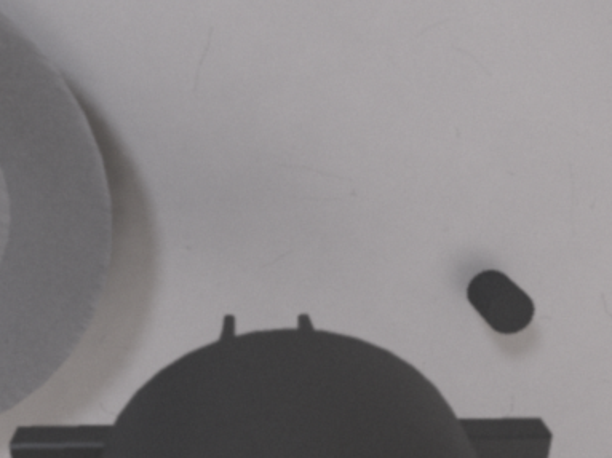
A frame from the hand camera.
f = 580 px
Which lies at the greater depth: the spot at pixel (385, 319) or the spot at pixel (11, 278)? the spot at pixel (385, 319)
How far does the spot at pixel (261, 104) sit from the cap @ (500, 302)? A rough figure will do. roughly 110 mm
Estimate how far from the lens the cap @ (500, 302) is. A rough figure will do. roughly 216 mm
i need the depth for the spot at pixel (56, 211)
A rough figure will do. roughly 183 mm
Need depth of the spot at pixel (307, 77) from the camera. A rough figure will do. roughly 192 mm
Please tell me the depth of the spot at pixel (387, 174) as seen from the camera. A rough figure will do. roughly 210 mm
